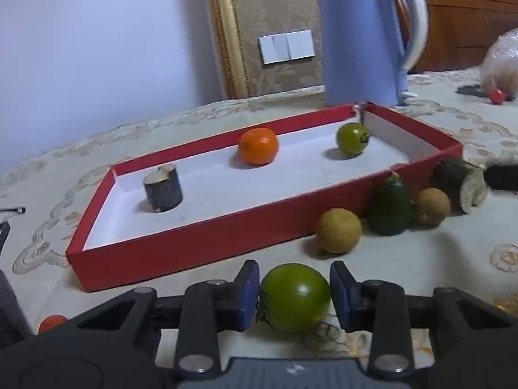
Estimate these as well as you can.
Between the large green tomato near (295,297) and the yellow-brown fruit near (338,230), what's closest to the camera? the large green tomato
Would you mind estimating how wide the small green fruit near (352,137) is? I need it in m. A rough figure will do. 0.03 metres
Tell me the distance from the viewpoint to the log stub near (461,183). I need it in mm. 216 millimetres
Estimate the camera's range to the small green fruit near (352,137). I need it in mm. 334 millimetres
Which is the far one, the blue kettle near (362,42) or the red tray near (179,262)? the blue kettle
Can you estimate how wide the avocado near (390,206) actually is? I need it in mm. 37 millimetres
